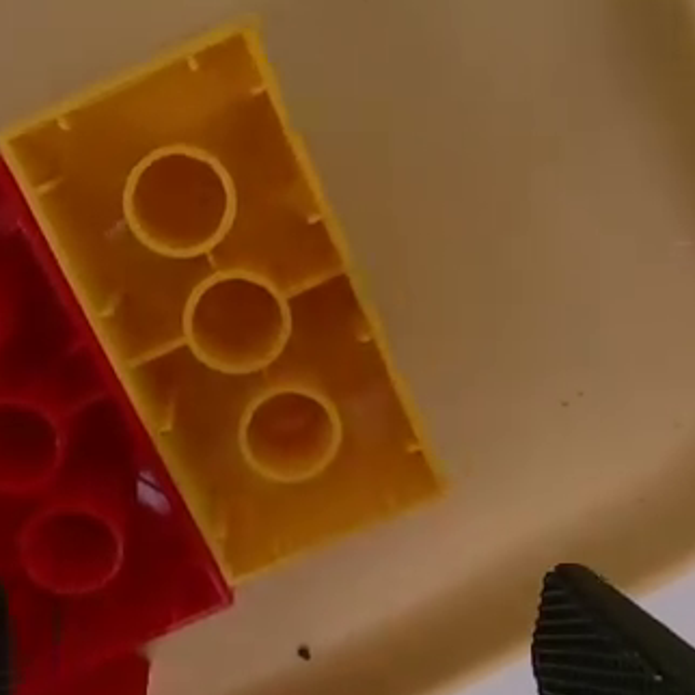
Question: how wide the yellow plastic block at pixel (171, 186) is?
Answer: 3.1 cm

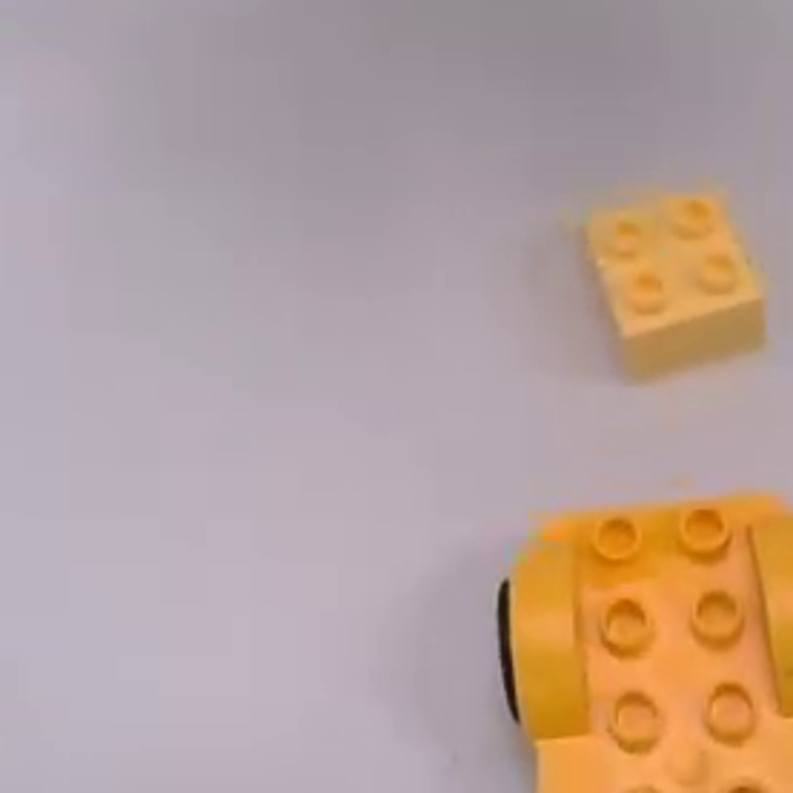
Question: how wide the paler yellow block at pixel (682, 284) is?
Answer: 3.2 cm

